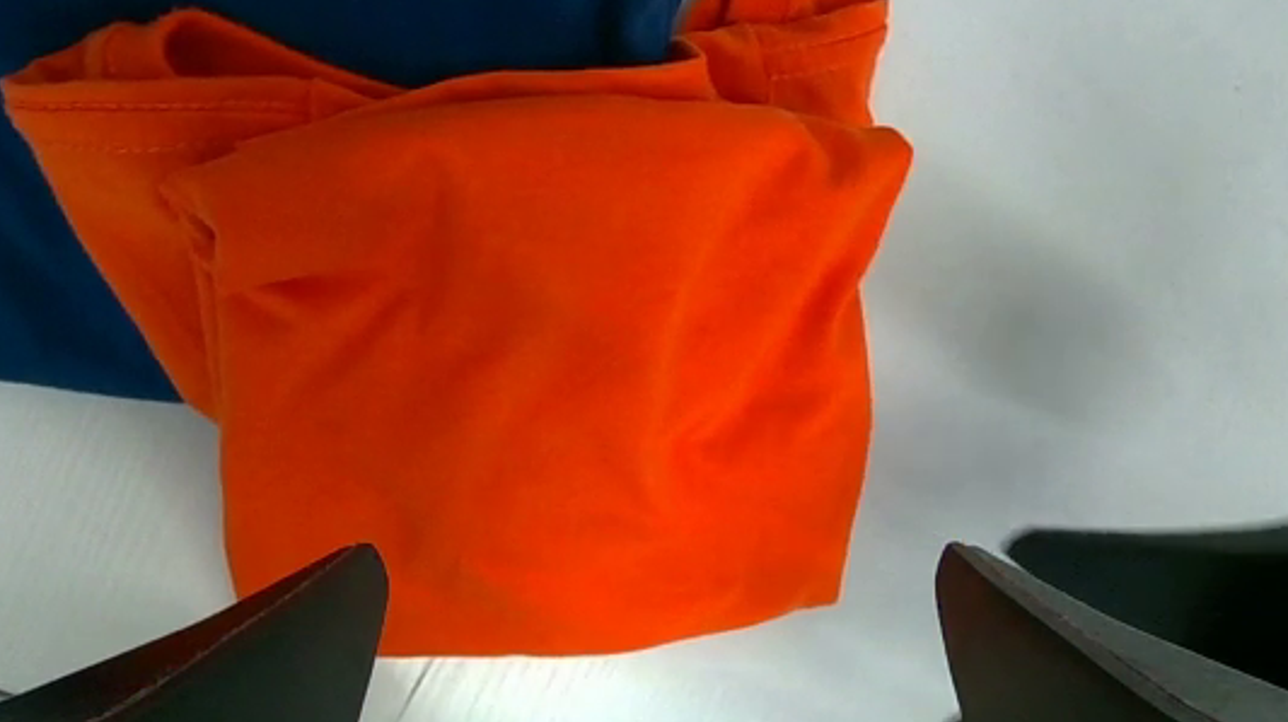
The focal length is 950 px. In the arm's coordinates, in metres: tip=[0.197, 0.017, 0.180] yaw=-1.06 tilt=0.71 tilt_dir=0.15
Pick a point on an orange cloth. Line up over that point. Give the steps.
Orange cloth: pixel (520, 329)
Where the gripper would land: (549, 434)
Gap right in the picture ≈ -0.007 m
Gap up in the picture ≈ 0.028 m
Picture right, in the arm's axes = (cos(yaw), sin(yaw)) = (cos(-1.06), sin(-1.06)) = (0.489, -0.872)
Picture up, in the arm's axes = (-sin(yaw), cos(yaw)) = (0.872, 0.489)
Move = gap right × picture right + gap up × picture up = -0.007 × (0.489, -0.872) + 0.028 × (0.872, 0.489) = (0.021, 0.020) m
Goal = tip + move = (0.197, 0.017) + (0.021, 0.020) = (0.218, 0.037) m
Length of the move = √(0.021² + 0.020²) = 0.029 m
Lined up before moving (within 0.02 m)? 0.029 ≥ 0.02, so no
